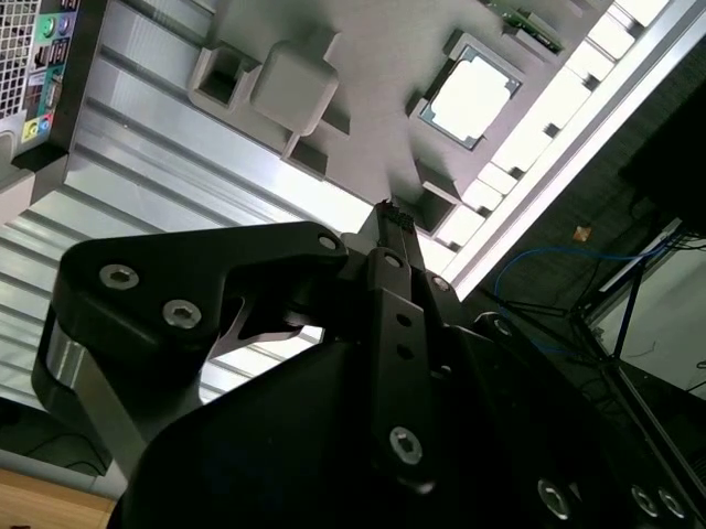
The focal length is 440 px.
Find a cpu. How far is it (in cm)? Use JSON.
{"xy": [473, 101], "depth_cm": 29.4}
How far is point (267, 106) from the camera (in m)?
0.178
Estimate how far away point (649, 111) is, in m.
1.057
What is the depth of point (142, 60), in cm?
29.9
